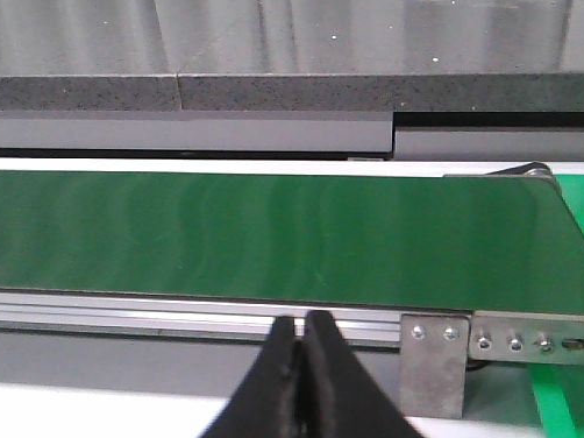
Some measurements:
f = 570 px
**If every pixel's x were replaced by width minus x, which side would the metal bracket seen at (434,341) land on, right or left?
a) left
b) right**
a

**Moving sideways, through which edge could the metal bracket seen at (434,341) leave the frame after the shorter trip: right or left?
a) right
b) left**
a

